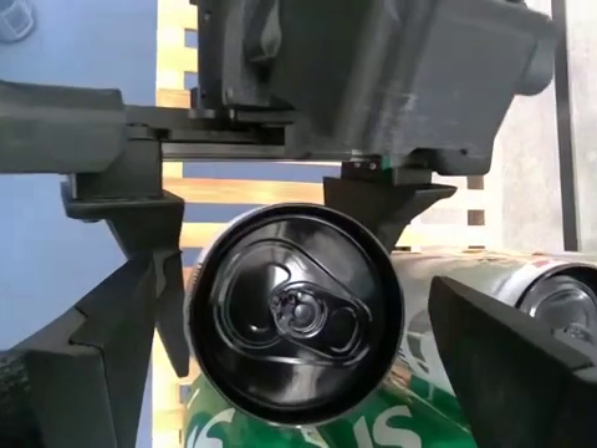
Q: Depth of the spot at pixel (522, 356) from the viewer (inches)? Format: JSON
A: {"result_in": 2.8}
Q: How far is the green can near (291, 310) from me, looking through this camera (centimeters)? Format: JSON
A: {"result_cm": 11.3}
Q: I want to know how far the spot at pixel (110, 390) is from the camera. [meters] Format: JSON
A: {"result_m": 0.065}
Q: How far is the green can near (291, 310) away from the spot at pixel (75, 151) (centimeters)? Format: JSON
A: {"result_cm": 6.9}
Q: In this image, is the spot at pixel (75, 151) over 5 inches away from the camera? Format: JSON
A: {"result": false}
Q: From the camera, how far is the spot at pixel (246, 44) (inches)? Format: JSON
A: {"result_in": 5.0}
